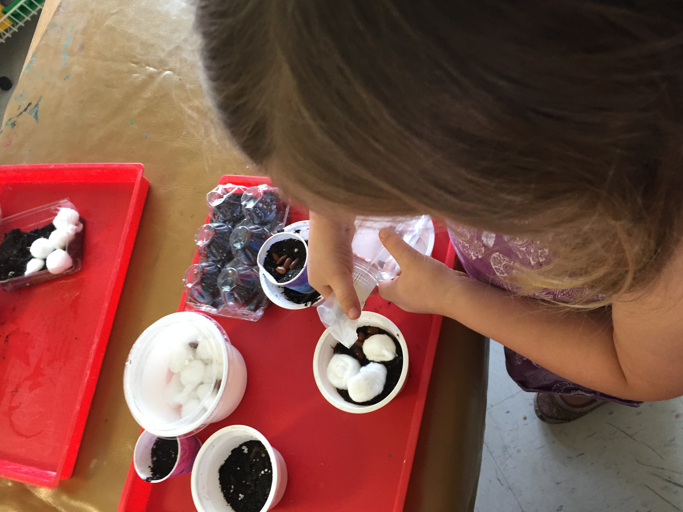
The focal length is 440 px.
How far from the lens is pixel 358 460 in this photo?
0.59 m

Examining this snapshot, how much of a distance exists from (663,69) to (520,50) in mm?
74

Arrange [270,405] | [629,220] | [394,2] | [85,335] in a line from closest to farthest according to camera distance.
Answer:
[394,2] < [629,220] < [270,405] < [85,335]

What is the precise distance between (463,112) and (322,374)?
47 cm

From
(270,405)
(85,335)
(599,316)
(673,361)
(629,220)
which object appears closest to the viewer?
(629,220)

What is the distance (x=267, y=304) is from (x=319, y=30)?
51 centimetres

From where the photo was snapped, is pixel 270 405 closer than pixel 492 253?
No

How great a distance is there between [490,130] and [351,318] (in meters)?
0.39

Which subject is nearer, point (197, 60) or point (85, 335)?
point (197, 60)

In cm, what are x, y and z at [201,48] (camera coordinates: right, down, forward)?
(-10, -14, 30)

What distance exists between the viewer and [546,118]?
0.76 feet

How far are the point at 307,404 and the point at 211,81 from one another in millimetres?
464

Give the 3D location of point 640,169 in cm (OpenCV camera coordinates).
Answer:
(17, -5, 25)

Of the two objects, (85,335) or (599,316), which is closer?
(599,316)

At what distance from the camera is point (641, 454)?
3.00 ft

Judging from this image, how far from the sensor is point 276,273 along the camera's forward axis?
0.68 metres

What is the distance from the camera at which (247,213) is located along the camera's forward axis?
2.41 ft

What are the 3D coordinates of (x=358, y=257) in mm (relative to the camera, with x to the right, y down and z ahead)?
(26, 3, 673)

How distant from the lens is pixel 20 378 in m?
0.77

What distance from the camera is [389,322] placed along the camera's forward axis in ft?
2.02

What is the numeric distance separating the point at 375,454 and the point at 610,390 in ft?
0.97

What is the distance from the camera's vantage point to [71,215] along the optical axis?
0.83 metres

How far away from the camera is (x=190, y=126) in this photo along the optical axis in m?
0.85
